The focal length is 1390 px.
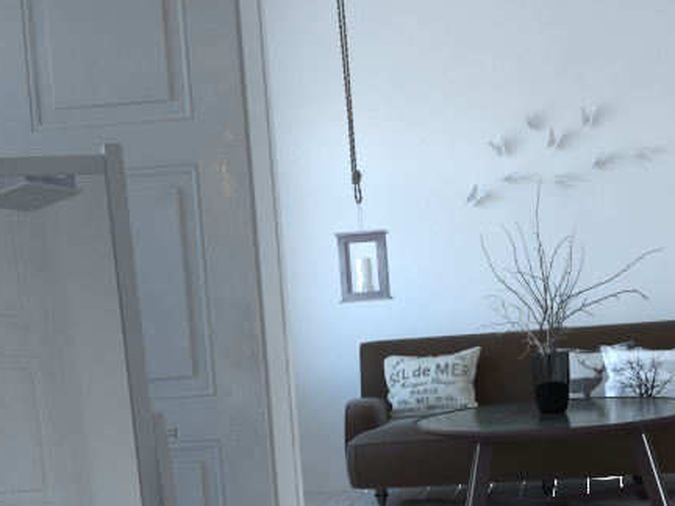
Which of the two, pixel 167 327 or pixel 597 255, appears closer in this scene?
pixel 167 327

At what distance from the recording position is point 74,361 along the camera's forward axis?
2.98 m

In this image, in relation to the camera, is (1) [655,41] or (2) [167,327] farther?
(1) [655,41]

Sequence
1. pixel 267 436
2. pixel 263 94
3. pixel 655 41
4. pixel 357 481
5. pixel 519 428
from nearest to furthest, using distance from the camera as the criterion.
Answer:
pixel 267 436
pixel 263 94
pixel 519 428
pixel 357 481
pixel 655 41

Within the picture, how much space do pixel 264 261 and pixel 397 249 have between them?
3944 mm

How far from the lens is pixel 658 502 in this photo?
5717 mm

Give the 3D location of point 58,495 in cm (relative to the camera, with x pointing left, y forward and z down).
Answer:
(59, 292, 51)

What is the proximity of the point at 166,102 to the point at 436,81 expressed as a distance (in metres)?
4.14

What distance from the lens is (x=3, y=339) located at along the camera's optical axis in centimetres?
293

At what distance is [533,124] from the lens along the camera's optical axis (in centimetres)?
752

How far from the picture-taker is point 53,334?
2.97 m

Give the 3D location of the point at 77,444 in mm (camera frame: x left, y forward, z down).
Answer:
(555, 2956, 409)

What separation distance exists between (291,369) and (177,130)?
78cm

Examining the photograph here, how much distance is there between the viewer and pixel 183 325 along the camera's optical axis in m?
3.61

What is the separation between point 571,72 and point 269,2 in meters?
1.71

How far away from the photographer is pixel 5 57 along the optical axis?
3636 millimetres

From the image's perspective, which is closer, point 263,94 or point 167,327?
point 167,327

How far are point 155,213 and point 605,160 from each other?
4.30 meters

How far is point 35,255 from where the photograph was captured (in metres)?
2.98

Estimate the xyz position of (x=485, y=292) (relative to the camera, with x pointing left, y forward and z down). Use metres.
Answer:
(-0.81, 7.56, 0.22)

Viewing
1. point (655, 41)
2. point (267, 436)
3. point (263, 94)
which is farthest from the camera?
point (655, 41)

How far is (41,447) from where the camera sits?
9.59 ft

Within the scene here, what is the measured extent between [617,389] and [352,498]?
1.56 m
